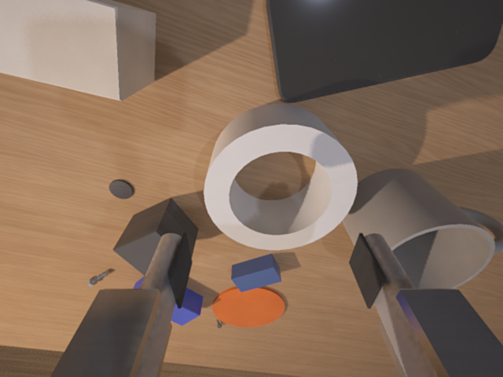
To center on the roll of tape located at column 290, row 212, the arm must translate right.
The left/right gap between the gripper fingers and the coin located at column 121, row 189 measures 13.2 centimeters left.
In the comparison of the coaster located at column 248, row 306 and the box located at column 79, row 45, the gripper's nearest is the box.
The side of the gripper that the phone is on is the right.
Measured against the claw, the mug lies right.
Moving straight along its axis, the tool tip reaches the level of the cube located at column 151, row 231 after 6.1 centimeters.
